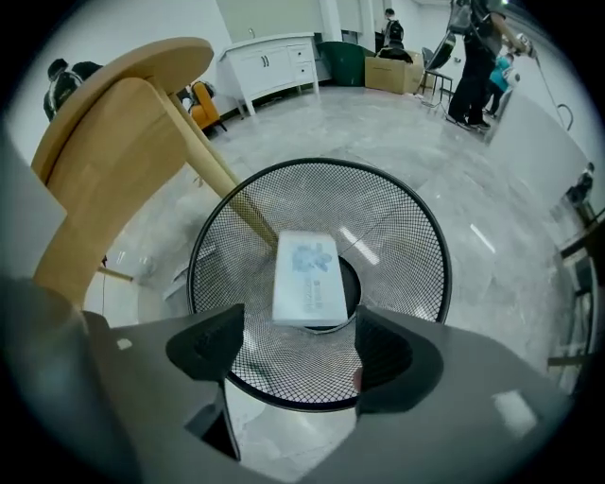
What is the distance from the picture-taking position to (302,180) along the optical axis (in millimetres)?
530

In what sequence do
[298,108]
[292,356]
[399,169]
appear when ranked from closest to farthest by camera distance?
1. [292,356]
2. [399,169]
3. [298,108]

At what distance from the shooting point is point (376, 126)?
2.193 feet

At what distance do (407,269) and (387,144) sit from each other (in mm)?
614

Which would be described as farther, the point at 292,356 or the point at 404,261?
the point at 404,261

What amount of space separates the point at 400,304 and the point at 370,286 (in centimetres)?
8.6

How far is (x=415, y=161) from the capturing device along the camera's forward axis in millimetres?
480

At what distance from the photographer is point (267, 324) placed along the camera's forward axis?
32.8 cm

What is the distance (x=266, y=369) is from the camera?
0.27 metres

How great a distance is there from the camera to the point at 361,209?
420 mm

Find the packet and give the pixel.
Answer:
(307,277)

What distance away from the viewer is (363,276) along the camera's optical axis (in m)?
0.33

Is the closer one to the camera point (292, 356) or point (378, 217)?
point (292, 356)

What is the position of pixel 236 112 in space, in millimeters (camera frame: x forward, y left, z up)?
(1449, 832, 1654)

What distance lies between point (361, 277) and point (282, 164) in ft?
1.00

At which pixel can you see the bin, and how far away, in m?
(402,237), 0.352 m

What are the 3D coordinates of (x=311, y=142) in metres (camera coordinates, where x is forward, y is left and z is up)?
(0.667, -0.061, 0.499)

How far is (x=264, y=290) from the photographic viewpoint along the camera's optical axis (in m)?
0.37

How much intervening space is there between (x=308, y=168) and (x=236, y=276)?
48.7cm
